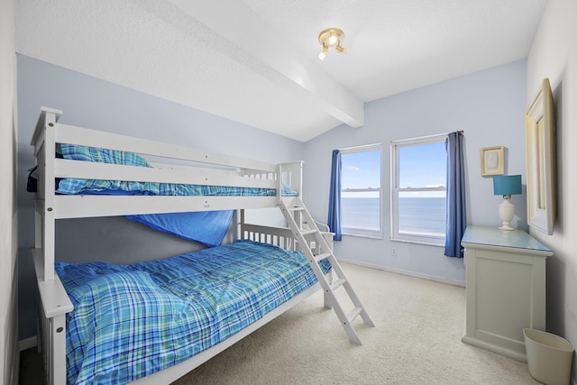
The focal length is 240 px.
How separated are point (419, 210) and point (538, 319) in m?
1.93

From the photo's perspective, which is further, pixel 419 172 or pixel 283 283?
pixel 419 172

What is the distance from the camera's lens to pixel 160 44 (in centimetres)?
202

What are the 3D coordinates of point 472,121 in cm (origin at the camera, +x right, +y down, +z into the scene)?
(225, -87, 291)

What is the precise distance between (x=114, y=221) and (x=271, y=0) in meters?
2.36

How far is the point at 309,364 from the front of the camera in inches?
64.3

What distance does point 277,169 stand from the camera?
2.28 metres

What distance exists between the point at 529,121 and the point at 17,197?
4.24 meters

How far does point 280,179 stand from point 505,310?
1.99m

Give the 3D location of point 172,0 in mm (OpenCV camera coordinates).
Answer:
(-729, -1209, 1505)

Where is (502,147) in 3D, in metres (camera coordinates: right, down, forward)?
(2.40, -0.51, 2.68)

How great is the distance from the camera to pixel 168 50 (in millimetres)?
2086

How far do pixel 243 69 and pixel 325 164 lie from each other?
2.29 meters

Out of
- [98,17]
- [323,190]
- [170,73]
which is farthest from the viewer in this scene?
[323,190]

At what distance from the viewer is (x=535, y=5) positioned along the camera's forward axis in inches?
74.5

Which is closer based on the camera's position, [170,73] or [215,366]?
[215,366]

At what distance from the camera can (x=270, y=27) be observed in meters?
2.08

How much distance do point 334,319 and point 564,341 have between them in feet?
4.91

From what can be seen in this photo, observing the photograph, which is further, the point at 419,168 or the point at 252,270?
the point at 419,168

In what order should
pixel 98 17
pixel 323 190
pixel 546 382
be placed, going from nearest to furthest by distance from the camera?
pixel 546 382 < pixel 98 17 < pixel 323 190

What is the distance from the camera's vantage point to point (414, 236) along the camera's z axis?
345 centimetres

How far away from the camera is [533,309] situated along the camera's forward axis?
1625 millimetres

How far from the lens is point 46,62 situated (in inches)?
76.7
